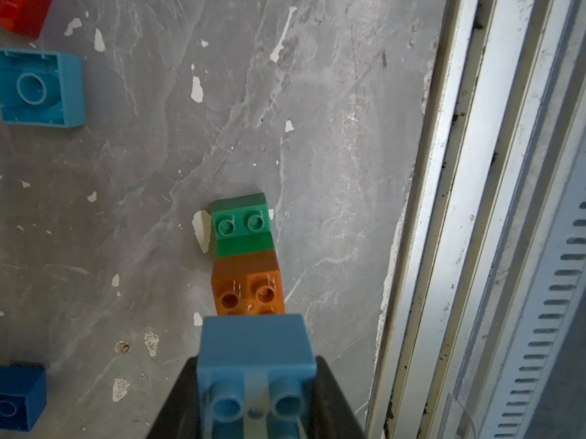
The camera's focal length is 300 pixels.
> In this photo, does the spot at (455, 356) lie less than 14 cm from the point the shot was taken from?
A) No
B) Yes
A)
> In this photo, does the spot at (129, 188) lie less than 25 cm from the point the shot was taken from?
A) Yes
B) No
A)
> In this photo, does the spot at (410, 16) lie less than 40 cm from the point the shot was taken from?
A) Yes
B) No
A)
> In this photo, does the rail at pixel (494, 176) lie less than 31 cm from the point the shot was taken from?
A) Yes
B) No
A)
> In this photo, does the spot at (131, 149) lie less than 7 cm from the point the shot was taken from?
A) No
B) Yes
A)
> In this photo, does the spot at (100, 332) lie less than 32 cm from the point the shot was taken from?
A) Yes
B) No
A)
